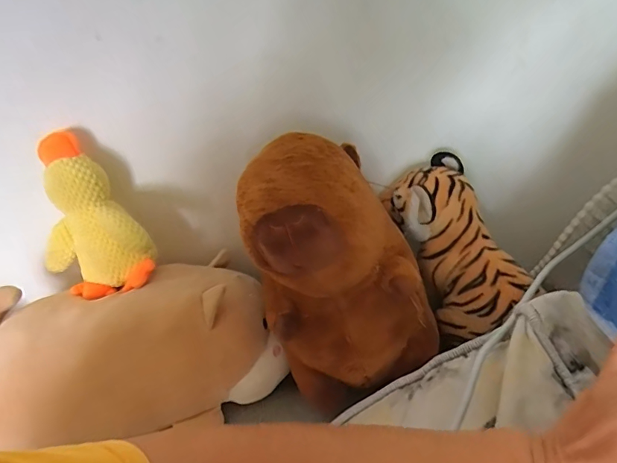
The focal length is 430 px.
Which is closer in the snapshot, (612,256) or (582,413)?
(582,413)

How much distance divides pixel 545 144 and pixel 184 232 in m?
0.55

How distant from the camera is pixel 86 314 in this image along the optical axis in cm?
49.9

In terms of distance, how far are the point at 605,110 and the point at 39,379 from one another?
0.79 metres

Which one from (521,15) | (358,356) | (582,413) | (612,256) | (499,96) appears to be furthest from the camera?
(499,96)

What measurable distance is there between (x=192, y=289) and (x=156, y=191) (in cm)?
16.9

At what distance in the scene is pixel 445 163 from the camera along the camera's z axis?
22.67 inches

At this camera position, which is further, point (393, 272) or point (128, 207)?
point (128, 207)

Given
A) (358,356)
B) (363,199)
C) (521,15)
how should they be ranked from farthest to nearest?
(521,15) > (358,356) > (363,199)

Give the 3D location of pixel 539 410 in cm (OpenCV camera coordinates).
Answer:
(17.3, 13.5, 32.5)

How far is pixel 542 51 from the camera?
55.9 cm

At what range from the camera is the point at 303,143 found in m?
0.44

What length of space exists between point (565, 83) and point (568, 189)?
16.4 cm

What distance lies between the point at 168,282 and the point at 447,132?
0.44 meters

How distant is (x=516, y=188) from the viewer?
0.66 meters

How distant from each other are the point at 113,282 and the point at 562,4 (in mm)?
665

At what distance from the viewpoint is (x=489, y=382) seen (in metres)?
0.36

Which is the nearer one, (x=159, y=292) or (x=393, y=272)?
(x=393, y=272)

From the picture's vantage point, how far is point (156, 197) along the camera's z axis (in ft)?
2.00

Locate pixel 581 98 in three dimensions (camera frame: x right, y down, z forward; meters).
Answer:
(0.374, -0.183, 0.591)

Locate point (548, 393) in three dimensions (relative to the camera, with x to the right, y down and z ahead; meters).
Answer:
(0.184, 0.124, 0.331)

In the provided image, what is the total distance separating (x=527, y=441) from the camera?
10.66 inches

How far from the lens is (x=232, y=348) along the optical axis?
0.51 m
